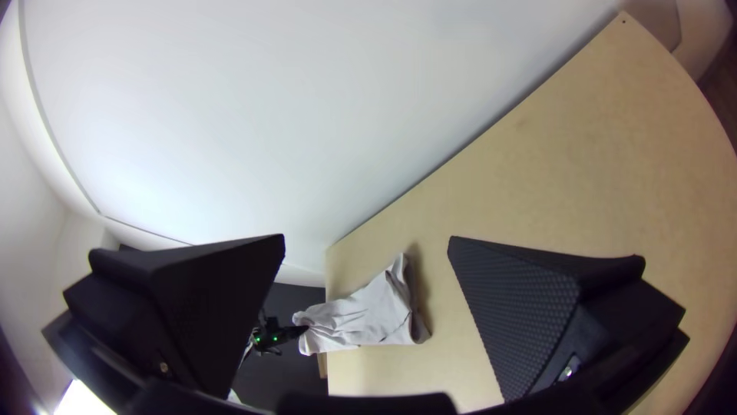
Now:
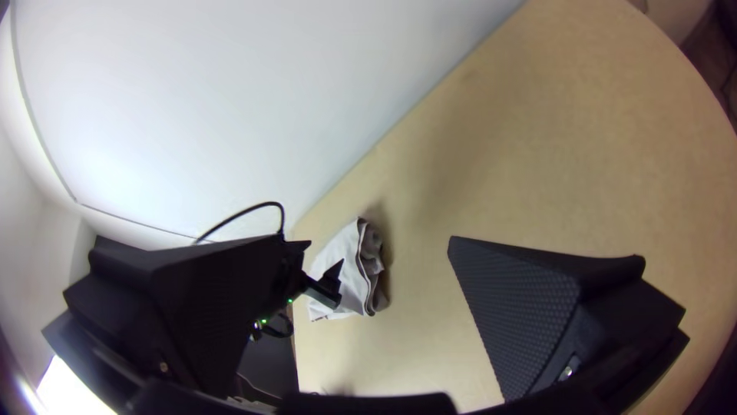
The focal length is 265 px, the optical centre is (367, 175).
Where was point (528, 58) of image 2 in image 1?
[576, 115]
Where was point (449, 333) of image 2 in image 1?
[486, 369]
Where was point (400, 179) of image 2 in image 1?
[443, 222]
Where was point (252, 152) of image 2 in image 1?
[290, 187]
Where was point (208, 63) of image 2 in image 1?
[245, 103]
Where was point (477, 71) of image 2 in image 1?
[525, 122]
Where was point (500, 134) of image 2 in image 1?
[546, 193]
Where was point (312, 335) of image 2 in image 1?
[346, 358]
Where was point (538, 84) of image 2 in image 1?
[585, 146]
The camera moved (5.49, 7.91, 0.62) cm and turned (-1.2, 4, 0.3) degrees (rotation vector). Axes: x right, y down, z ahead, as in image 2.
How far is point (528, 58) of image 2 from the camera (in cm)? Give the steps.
Match in image 1: (576, 115)
Lens distortion: too large to triangulate
Depth ≈ 32.2 cm
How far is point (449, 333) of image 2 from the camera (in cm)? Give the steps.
Match in image 1: (486, 369)
Lens distortion: too large to triangulate
Depth ≈ 33.9 cm
